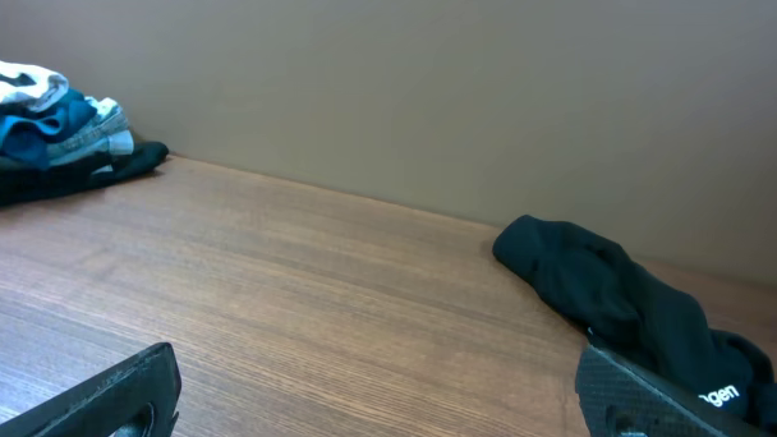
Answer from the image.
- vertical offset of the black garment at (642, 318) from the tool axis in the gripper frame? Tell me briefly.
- Move the gripper 16.8 centimetres down.
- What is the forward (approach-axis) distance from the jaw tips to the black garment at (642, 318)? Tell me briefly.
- About 22.7 centimetres.
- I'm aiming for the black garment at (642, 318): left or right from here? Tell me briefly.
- Should be right.
